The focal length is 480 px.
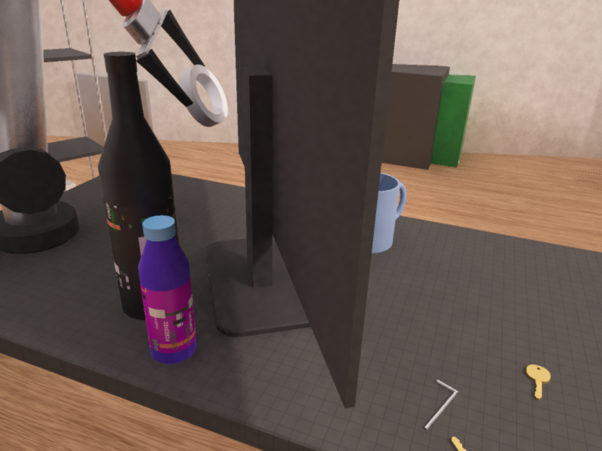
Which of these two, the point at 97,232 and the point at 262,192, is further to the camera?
the point at 97,232

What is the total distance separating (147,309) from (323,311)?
0.650 feet

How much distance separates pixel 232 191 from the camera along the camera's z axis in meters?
0.937

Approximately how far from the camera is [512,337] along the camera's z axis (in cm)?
56.9

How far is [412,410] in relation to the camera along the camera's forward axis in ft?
1.536

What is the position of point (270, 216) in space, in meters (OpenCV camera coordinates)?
(-0.037, -0.012, 0.587)

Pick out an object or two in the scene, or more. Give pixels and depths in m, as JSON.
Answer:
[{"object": "monitor", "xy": [307, 172], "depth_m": 0.410}, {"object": "hex key", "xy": [444, 405], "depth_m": 0.471}, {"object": "bottle", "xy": [166, 292], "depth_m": 0.474}]

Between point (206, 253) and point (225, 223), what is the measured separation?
11.7cm

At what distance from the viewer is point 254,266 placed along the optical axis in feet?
2.015

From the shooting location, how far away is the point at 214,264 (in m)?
0.678

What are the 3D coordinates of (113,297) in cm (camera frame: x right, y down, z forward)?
(-24.2, 9.3, 61.9)

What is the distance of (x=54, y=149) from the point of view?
1.583m

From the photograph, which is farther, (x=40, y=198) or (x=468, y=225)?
(x=468, y=225)

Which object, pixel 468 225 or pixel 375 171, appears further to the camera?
pixel 468 225

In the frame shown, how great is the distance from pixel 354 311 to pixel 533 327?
0.371 m

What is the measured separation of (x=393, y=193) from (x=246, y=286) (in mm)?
254

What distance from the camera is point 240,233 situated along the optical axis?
2.570 ft

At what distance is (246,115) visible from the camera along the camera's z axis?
551 millimetres
